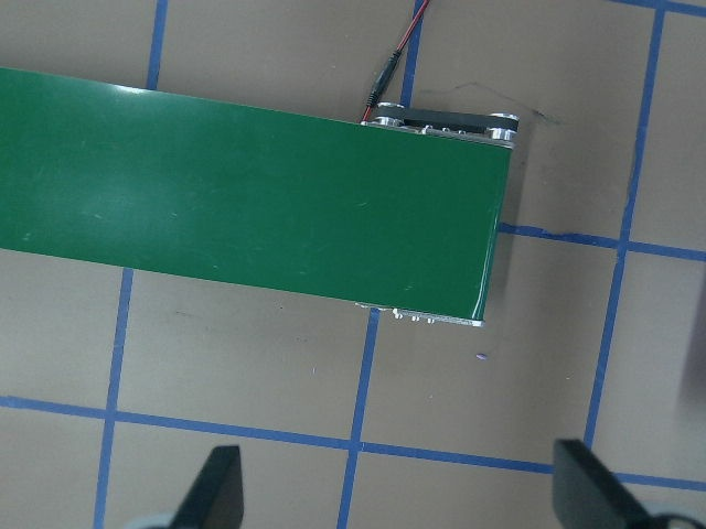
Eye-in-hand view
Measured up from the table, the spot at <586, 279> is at 0.0 inches.
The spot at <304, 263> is 2.8 inches above the table.
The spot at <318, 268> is 2.8 inches above the table.
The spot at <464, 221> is 2.8 inches above the table.
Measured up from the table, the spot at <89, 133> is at 2.7 inches.
